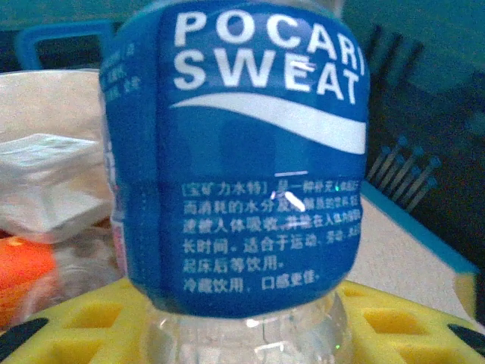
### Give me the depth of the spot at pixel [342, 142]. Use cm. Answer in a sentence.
The z-distance from the camera to the spot at pixel [342, 142] is 6.2 centimetres.

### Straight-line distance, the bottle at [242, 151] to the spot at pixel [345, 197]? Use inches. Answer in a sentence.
The estimated distance from the spot at pixel [345, 197] to the bottle at [242, 151] is 1.0 inches.

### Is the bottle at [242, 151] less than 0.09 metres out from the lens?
yep

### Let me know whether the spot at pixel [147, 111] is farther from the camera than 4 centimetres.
yep

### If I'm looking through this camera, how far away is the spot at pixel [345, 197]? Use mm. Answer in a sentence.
The spot at pixel [345, 197] appears at a camera distance of 64 millimetres.

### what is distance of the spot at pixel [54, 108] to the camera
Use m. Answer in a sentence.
In camera coordinates, the spot at pixel [54, 108] has a depth of 0.302 metres.

